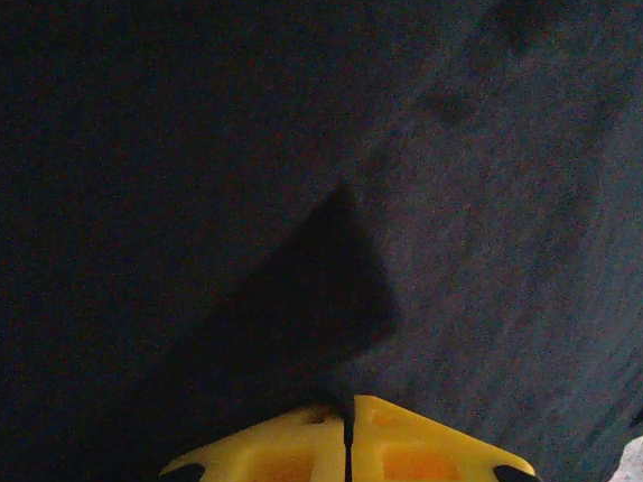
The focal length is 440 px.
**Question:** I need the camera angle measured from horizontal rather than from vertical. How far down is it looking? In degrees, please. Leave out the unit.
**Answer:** 48

